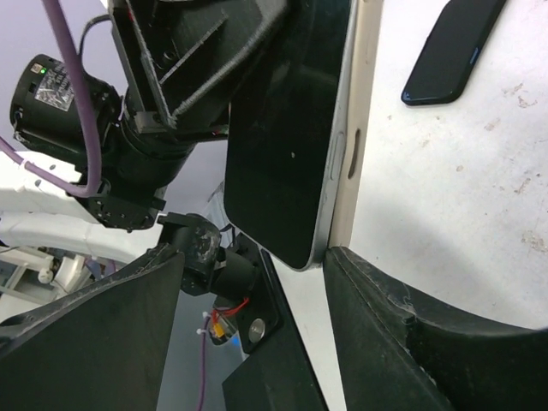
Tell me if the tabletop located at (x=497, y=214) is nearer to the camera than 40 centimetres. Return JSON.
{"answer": true}
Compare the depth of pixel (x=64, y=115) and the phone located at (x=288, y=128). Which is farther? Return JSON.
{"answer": "pixel (x=64, y=115)"}
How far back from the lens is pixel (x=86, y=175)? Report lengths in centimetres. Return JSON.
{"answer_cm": 31.0}
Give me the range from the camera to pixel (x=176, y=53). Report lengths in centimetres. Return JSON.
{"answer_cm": 19.0}
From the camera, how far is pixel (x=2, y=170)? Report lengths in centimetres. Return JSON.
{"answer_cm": 35.0}
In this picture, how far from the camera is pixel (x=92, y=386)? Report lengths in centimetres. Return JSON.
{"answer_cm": 6.8}
